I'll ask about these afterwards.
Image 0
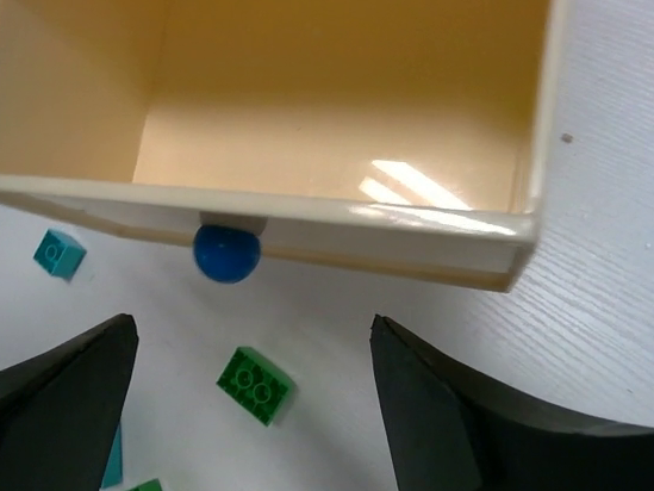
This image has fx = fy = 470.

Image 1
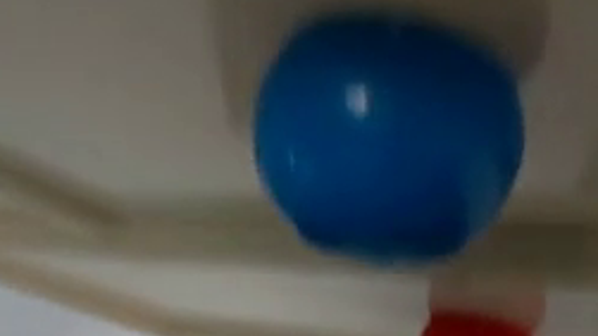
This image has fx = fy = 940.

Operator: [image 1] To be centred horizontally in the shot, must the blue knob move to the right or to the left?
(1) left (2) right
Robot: 1
